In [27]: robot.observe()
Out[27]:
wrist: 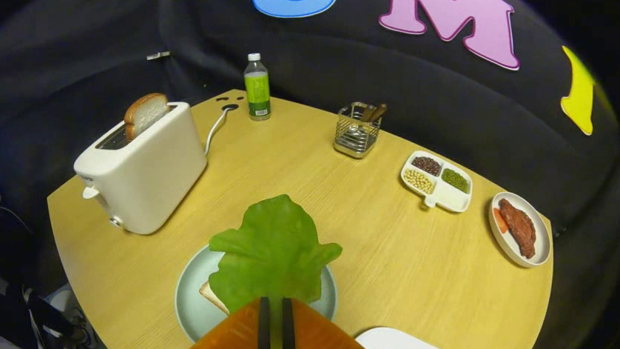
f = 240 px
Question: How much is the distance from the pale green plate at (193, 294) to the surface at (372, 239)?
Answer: Roughly 10.9 inches

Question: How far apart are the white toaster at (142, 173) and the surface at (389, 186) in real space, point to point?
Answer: Roughly 16.7 inches

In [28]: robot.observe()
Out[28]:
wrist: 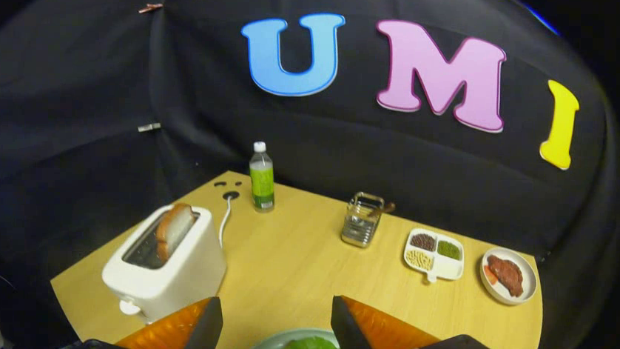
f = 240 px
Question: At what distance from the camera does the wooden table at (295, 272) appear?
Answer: Roughly 18.1 inches

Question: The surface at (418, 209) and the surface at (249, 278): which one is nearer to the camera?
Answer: The surface at (249, 278)

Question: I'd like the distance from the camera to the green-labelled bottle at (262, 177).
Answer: Roughly 24.8 inches

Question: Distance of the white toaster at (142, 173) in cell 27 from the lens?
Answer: Roughly 10.8 inches

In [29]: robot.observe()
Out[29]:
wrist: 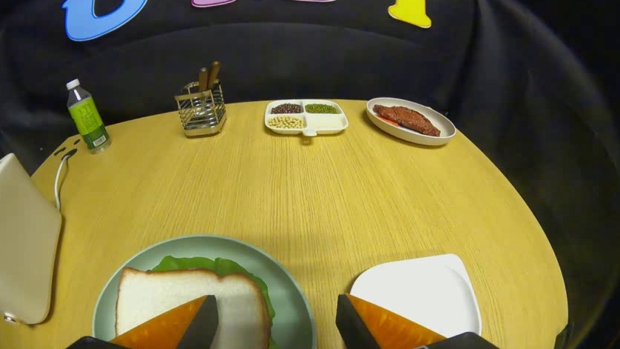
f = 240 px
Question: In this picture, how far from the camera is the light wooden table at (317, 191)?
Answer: Roughly 12.3 inches

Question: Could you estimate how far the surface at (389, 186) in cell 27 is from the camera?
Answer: Roughly 18.0 inches

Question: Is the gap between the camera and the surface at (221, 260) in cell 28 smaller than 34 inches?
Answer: Yes

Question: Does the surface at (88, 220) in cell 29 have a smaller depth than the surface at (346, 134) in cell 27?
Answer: Yes

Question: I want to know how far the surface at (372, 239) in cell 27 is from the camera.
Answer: Roughly 14.1 inches

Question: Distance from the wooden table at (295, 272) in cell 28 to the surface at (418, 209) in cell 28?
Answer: Roughly 17.3 inches

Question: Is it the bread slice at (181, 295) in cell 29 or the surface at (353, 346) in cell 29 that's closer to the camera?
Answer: The surface at (353, 346) in cell 29

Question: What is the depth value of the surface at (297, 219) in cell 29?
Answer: Roughly 10.7 inches

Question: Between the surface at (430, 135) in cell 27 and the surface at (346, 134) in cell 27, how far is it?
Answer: Roughly 10.7 inches

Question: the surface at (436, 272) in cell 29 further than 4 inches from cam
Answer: Yes

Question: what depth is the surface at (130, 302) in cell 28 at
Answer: Roughly 8.1 inches

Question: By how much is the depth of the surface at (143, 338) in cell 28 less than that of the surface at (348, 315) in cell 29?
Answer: 1.7 inches

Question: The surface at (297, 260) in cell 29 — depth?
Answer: Roughly 9.0 inches

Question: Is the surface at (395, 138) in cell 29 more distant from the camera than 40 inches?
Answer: No

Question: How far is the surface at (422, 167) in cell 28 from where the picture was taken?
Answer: Roughly 24.7 inches

